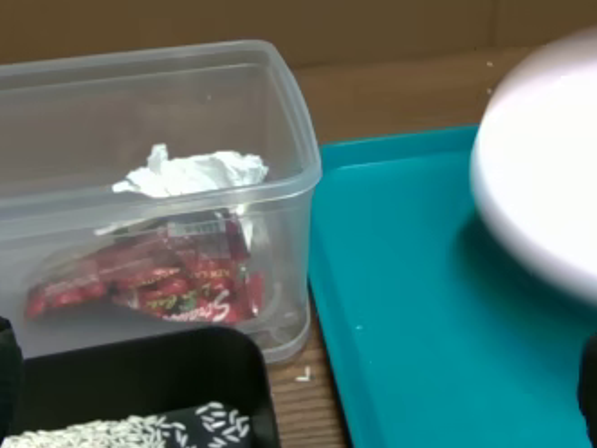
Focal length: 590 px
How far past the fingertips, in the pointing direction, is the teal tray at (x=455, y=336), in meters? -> About 0.160 m
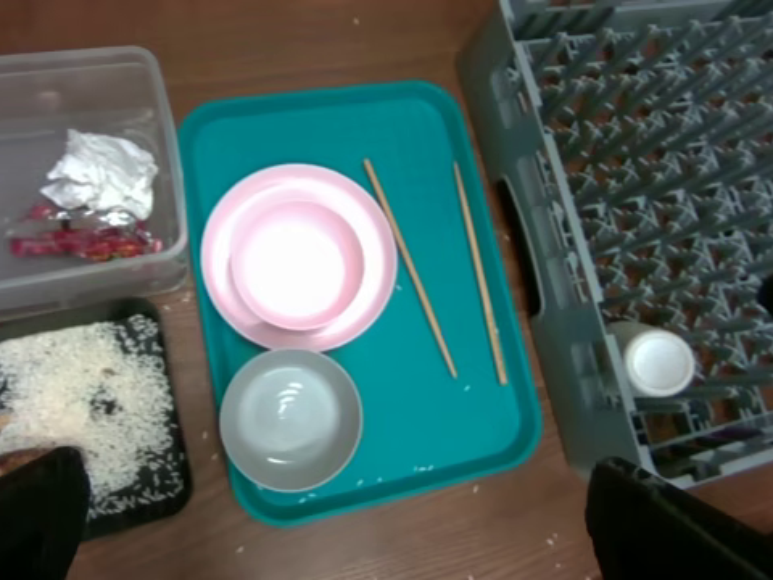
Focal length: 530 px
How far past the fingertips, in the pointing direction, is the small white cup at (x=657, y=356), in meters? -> About 0.308 m
